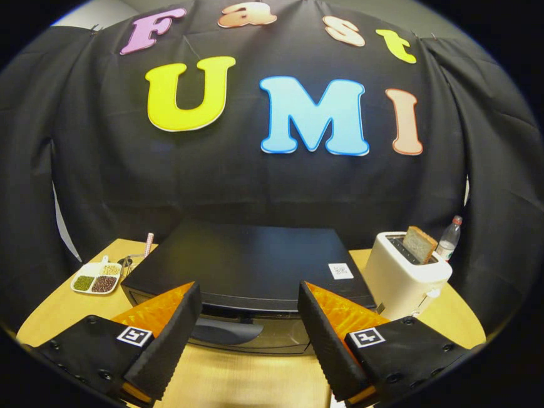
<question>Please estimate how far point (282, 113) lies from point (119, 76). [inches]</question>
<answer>24.6 inches</answer>
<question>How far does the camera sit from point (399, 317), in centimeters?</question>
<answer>24.0 centimeters</answer>
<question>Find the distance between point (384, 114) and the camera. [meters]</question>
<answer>0.540 meters</answer>
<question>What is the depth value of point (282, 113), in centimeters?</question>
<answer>52.0 centimeters</answer>
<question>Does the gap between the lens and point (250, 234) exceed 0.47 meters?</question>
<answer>No</answer>
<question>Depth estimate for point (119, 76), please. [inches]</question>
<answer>15.9 inches</answer>
